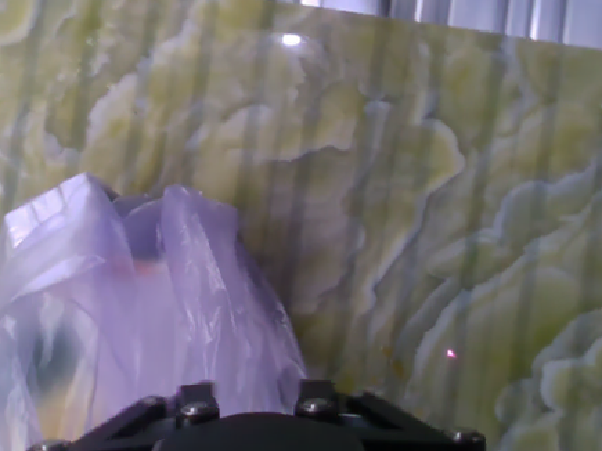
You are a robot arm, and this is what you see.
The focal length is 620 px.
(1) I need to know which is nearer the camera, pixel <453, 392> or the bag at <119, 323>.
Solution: the bag at <119, 323>
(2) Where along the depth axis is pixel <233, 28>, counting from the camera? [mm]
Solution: approx. 434 mm
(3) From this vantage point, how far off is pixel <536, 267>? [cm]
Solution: approx. 43.5 cm
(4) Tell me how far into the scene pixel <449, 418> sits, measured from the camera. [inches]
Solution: approx. 16.9 in
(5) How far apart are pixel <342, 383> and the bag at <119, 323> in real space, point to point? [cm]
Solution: approx. 17.5 cm
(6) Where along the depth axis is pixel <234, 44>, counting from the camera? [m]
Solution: approx. 0.434 m
